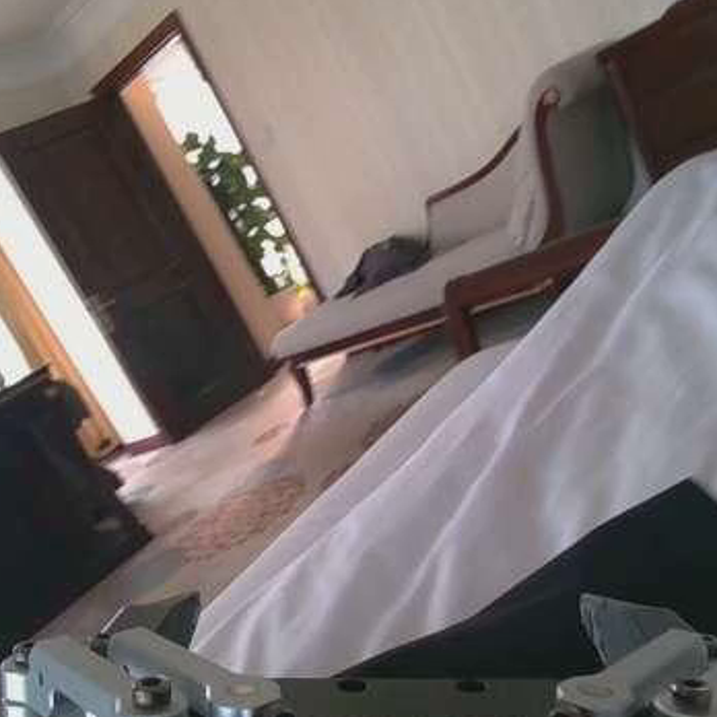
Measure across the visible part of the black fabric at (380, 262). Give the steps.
Actual size ≈ 44.1 cm
Opposite edges: (344, 280), (423, 243)
Size in the image = √((423 - 344)² + (280 - 243)²) = 87 px
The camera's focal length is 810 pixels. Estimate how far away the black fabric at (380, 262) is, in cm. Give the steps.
Distance from the camera = focal length × actual size / size in the image = 810 × 44.1 / 87 = 410.6 cm
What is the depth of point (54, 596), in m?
3.01
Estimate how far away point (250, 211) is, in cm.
521.9
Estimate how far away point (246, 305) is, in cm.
527.7
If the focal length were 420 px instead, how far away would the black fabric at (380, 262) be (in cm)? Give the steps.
Distance from the camera = focal length × actual size / size in the image = 420 × 44.1 / 87 = 212.9 cm
